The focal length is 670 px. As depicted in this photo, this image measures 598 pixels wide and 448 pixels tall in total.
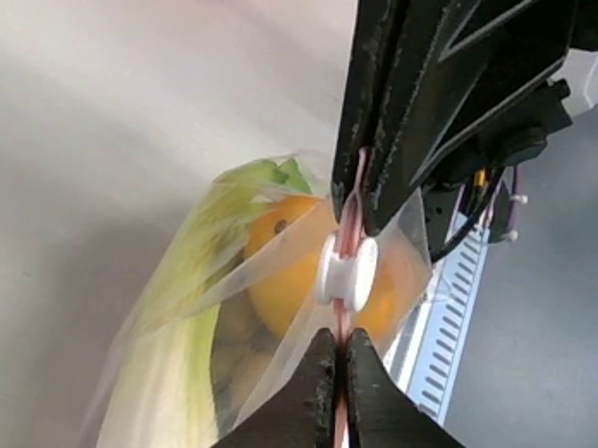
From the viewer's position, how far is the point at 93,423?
0.38m

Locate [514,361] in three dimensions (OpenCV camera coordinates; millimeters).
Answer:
(185, 118, 557)

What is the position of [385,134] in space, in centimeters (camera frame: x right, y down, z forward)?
(1.8, -1.8, 13.8)

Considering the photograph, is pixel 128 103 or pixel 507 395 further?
pixel 507 395

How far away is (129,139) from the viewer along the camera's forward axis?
457 millimetres

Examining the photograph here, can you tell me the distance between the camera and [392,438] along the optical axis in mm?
85

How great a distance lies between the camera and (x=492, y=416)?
522mm

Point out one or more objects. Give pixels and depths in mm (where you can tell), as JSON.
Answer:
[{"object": "small white slider", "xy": [346, 273], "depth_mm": 141}, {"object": "pinkish zipper", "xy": [354, 213], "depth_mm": 145}, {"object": "lemon", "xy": [292, 277]}, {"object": "leek", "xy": [179, 369]}]

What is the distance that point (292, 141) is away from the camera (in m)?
0.53

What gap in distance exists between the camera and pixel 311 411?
95 mm

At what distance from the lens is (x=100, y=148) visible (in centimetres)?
44.4

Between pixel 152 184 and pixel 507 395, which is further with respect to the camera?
pixel 507 395

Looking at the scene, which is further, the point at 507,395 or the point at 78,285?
the point at 507,395

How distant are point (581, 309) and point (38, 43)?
1.687 ft

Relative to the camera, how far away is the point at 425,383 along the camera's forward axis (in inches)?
19.70

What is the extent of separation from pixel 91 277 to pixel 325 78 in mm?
267

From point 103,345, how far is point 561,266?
0.44 meters

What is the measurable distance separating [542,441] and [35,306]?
407 millimetres
